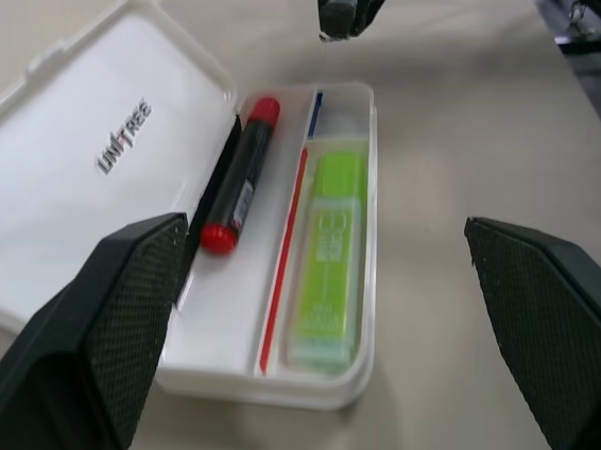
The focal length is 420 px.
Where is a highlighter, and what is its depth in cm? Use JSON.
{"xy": [323, 331], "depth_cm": 15.3}
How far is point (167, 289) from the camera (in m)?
0.089
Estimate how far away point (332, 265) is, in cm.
17.1
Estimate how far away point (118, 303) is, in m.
0.065
